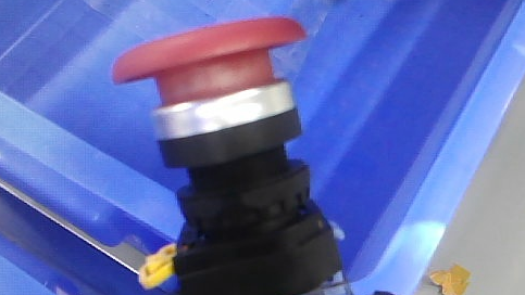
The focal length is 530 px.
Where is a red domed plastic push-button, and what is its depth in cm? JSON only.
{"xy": [221, 60], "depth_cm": 9.7}
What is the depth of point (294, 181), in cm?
10.6
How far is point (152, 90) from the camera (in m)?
0.397
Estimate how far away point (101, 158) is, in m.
0.189
